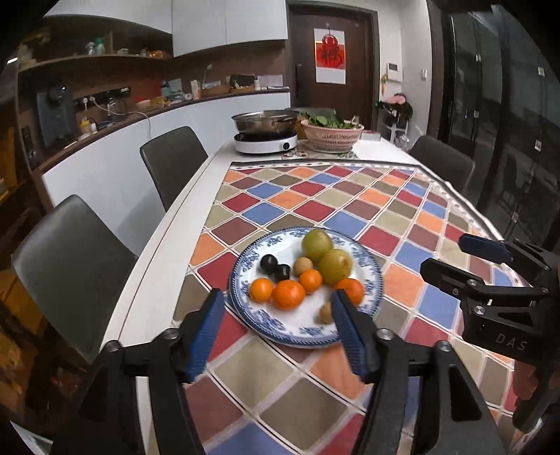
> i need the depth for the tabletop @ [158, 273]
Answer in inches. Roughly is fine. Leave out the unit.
13
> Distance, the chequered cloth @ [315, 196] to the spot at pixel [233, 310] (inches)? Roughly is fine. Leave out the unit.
13
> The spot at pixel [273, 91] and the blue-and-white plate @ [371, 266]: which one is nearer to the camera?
blue-and-white plate @ [371, 266]
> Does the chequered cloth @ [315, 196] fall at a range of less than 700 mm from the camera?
yes
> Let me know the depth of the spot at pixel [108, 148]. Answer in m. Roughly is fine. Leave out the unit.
0.70
